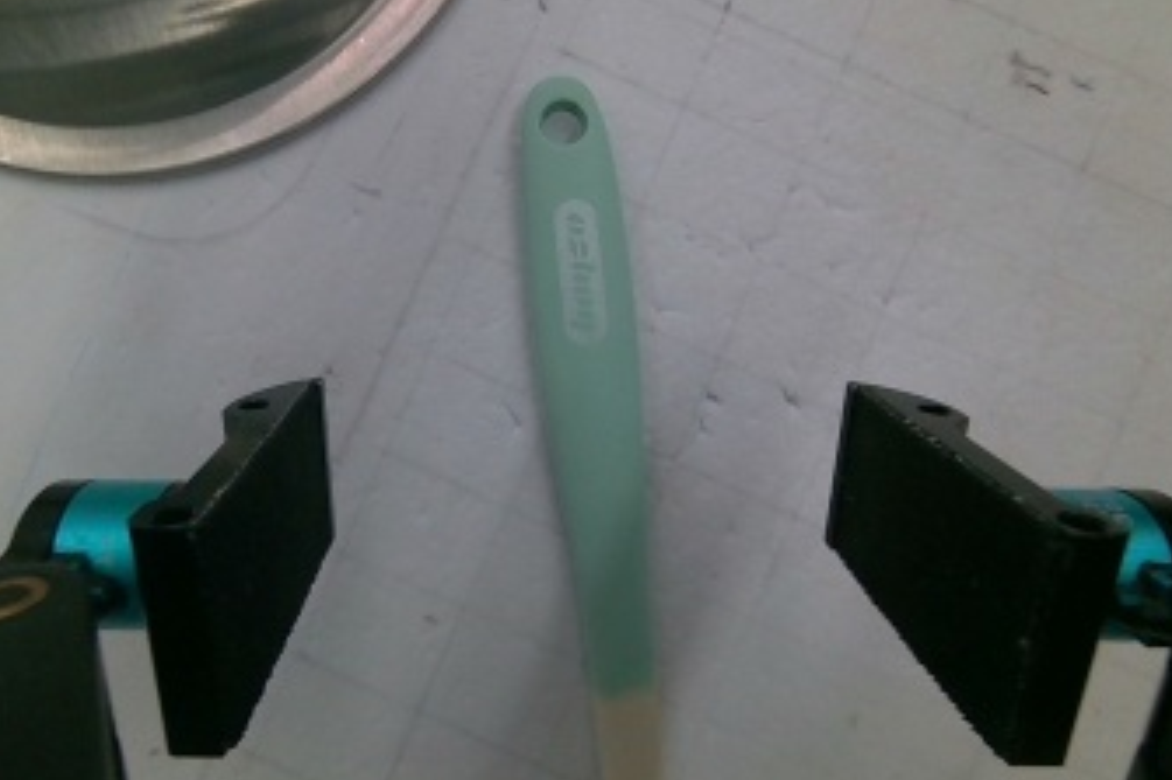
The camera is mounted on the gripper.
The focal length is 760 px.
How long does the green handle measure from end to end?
10.9 cm
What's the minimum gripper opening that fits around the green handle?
1.7 cm
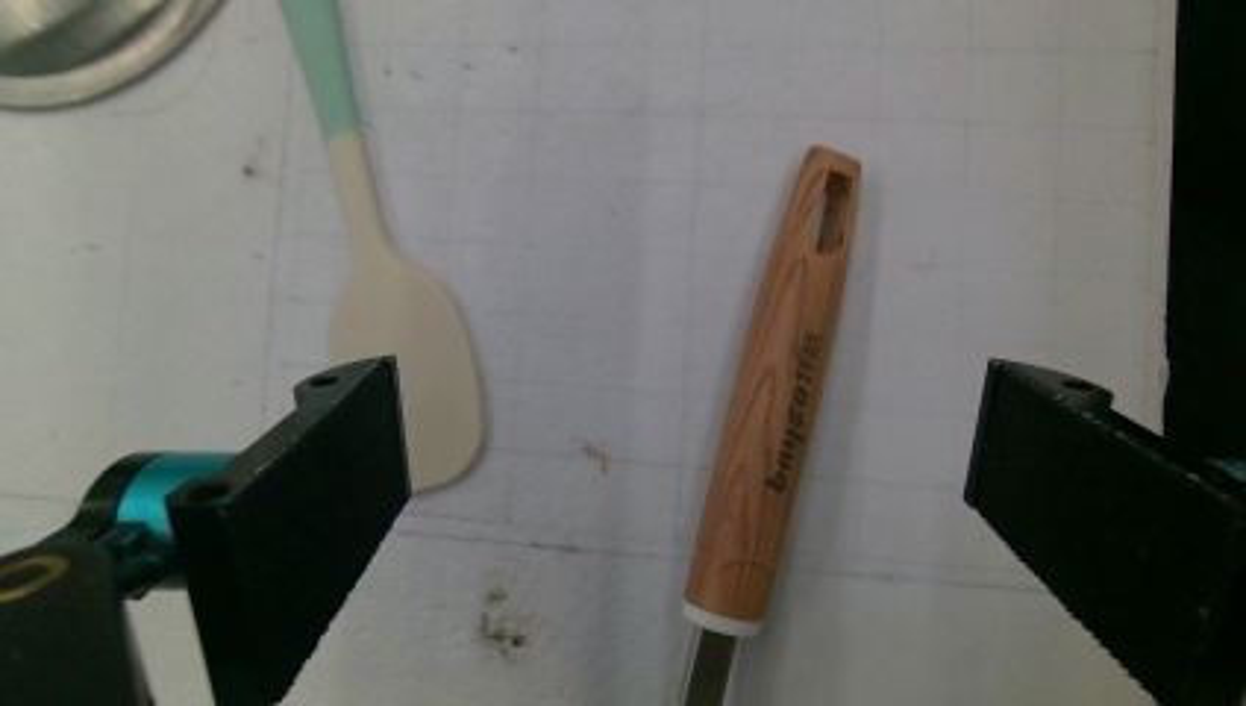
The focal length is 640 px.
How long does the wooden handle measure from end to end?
12.0 cm
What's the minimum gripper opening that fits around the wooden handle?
2.1 cm
